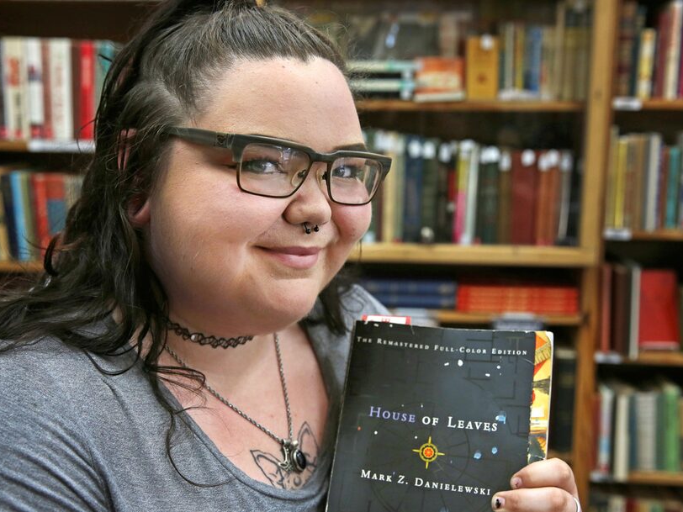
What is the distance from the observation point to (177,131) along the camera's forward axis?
0.81 metres

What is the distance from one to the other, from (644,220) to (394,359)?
1.69 m

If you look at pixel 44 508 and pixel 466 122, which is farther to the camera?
pixel 466 122

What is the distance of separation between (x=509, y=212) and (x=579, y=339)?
0.52 meters

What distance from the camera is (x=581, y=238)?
226 cm

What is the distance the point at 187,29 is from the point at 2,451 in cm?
57

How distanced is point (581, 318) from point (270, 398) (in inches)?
64.2

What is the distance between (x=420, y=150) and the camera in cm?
235

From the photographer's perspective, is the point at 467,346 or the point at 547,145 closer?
the point at 467,346

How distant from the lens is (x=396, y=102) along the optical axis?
232cm

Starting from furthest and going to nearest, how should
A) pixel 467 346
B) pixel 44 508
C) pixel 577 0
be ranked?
pixel 577 0
pixel 467 346
pixel 44 508

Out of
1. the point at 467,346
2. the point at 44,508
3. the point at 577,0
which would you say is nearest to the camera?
the point at 44,508

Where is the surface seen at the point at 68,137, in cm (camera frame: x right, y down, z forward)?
(-96, -42, 233)

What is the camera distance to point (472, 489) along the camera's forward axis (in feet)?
2.87

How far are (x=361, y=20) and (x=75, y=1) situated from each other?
1016 millimetres

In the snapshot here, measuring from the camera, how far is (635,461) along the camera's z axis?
7.86 ft

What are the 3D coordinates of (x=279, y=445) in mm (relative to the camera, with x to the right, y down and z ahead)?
(-91, 278, 971)

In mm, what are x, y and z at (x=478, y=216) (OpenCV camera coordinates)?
(487, -141, 2354)

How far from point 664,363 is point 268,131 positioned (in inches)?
82.1

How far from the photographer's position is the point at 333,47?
97 cm

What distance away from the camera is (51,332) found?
0.84 m

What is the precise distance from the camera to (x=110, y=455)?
78 cm

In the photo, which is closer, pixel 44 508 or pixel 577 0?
pixel 44 508
